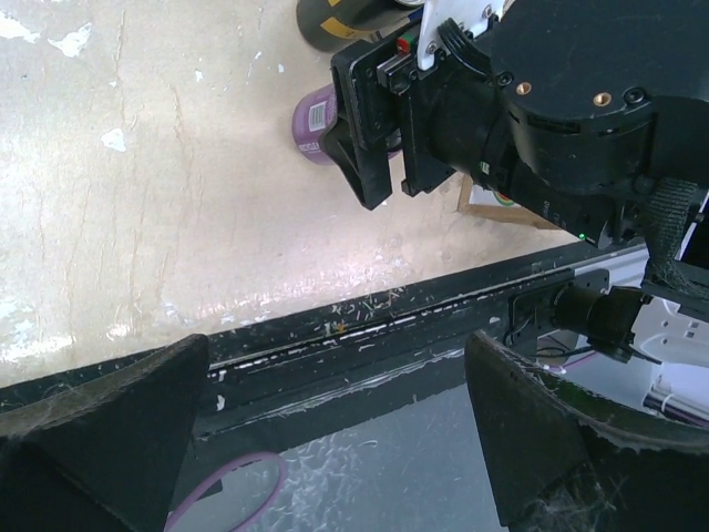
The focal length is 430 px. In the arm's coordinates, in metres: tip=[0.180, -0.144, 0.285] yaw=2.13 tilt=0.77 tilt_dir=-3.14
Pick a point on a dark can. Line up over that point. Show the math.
Dark can: pixel (328, 22)
Going straight down, the gripper lands at: (209, 244)
Offset right in the picture ≈ 0.088 m
Offset up in the picture ≈ 0.176 m
Picture right, in the arm's axes = (cos(yaw), sin(yaw)) = (cos(2.13), sin(2.13)) = (-0.531, 0.848)
Picture up, in the arm's axes = (-sin(yaw), cos(yaw)) = (-0.848, -0.531)
Move = offset right × picture right + offset up × picture up = 0.088 × (-0.531, 0.848) + 0.176 × (-0.848, -0.531) = (-0.196, -0.019) m
Target = tip + move = (0.180, -0.144) + (-0.196, -0.019) = (-0.016, -0.163) m
Distance to move = √((-0.196)² + (-0.019)²) = 0.197 m
Already lined up (within 0.02 m)? 0.197 ≥ 0.02, so no
